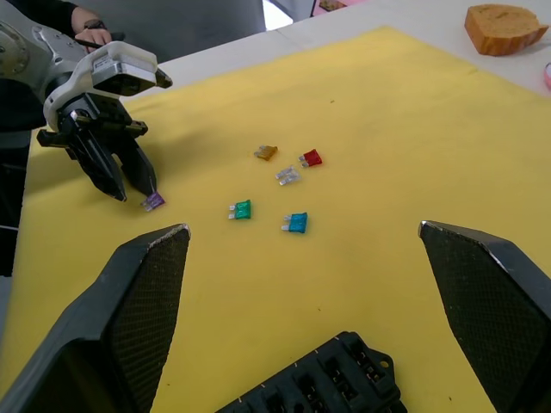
The point at [164, 329] is how far from the camera in centimetres? No need to be exact. Tell me briefly.
Answer:
8cm, roughly.
How much farther off is the point at [170, 178] than the point at [513, 320] in centimetres? No need to be exact. Tell me briefly.
Answer:
Looks like 27cm.
What distance is the point at [136, 315] from the camera at in centimetres? No need to be exact. Tell me briefly.
Answer:
About 7cm.
ok so the point at [122, 379] and the point at [282, 47], which one is further away from the camera in this shot
Tell me briefly.
Answer:
It's the point at [282, 47].
